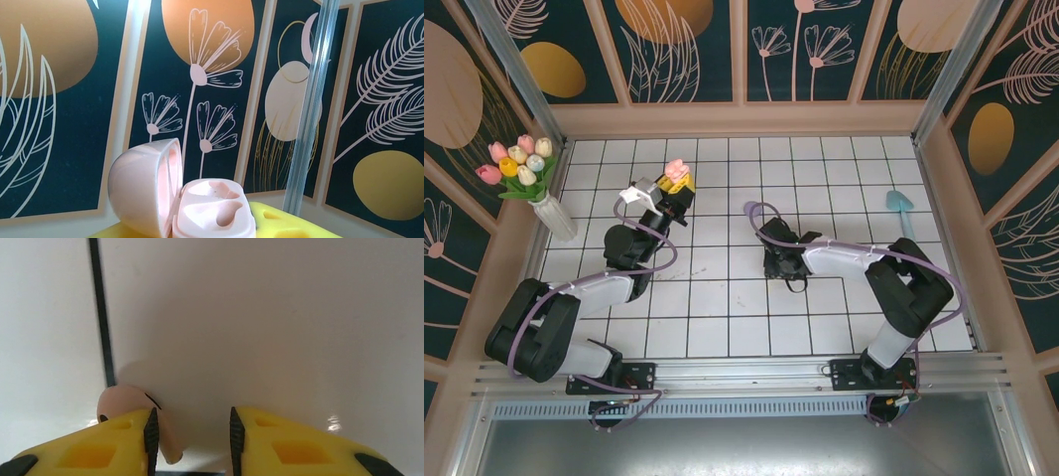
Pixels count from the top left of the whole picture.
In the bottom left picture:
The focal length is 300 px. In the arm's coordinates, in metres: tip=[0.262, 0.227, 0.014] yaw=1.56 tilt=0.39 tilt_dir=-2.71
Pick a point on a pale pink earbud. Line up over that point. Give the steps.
Pale pink earbud: at (124, 402)
Going straight down, the gripper lands at: (196, 416)
Gap right in the image ≈ -0.022 m
Gap up in the image ≈ 0.006 m
Image right, in the arm's axes = (cos(yaw), sin(yaw)) = (cos(1.56), sin(1.56)) = (0.011, 1.000)
Image up, in the arm's axes = (-sin(yaw), cos(yaw)) = (-1.000, 0.011)
Move = gap right * image right + gap up * image up = -0.022 * (0.011, 1.000) + 0.006 * (-1.000, 0.011) = (-0.006, -0.022) m
Target = tip + move = (0.262, 0.227) + (-0.006, -0.022) = (0.256, 0.205) m
Length of the move = sqrt((-0.006)^2 + (-0.022)^2) = 0.023 m
Lined up to begin with (within 0.02 m)? 0.023 >= 0.02, so no
